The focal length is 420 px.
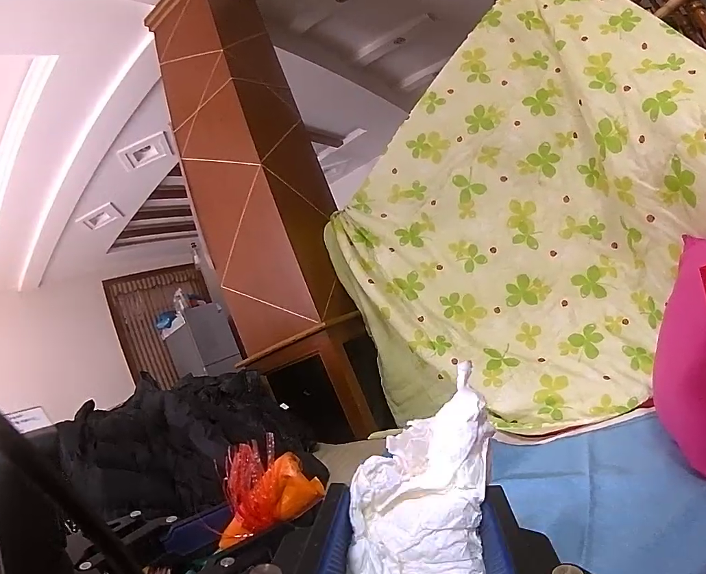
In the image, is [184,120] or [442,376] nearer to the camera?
[442,376]

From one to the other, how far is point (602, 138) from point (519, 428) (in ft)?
2.459

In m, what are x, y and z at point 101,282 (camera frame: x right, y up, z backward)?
(-2.981, 0.215, -4.363)

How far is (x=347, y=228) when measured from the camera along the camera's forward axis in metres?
1.480

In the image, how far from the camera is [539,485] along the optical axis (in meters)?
0.657

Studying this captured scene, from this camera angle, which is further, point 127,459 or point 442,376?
point 442,376

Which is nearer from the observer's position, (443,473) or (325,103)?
(443,473)

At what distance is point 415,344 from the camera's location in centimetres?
122.5

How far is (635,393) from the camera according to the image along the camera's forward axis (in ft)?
2.750

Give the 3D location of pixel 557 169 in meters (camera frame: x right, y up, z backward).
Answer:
(0.565, 0.368, -1.084)

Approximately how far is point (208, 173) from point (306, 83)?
2.061m

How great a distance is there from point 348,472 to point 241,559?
37.18 inches

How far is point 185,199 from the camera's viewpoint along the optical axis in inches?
165.39

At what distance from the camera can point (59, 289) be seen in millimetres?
3916

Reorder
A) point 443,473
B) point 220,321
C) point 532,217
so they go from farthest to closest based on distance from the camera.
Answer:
point 220,321, point 532,217, point 443,473

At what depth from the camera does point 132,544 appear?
0.577 ft

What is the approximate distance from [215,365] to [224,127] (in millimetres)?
3498

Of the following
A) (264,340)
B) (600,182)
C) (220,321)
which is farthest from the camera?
(220,321)

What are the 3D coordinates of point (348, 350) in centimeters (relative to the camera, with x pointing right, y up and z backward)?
(-1.5, -20.5, -136.5)

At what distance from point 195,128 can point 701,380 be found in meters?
1.753

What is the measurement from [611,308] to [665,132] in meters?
0.530

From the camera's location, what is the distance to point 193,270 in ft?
17.885

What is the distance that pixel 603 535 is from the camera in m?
0.428
